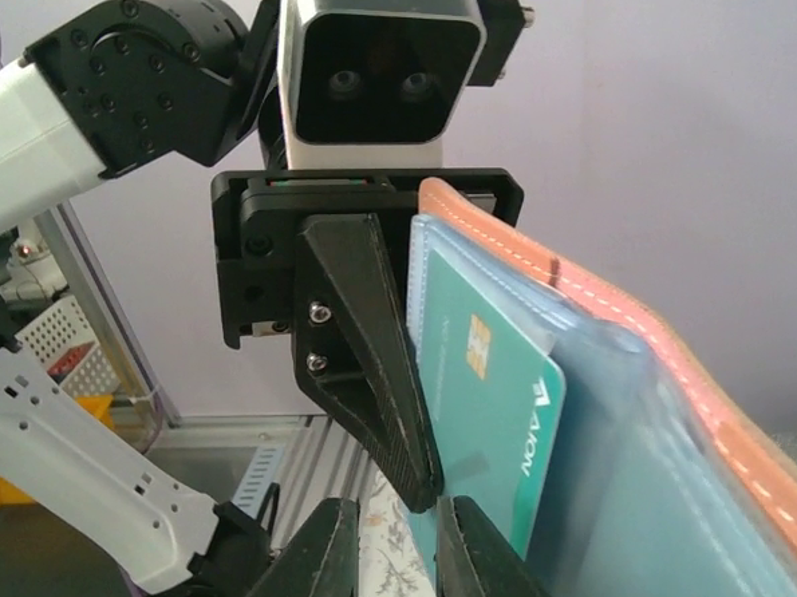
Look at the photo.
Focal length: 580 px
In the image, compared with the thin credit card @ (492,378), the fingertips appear lower.
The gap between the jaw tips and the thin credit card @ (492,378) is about 0.031 m.
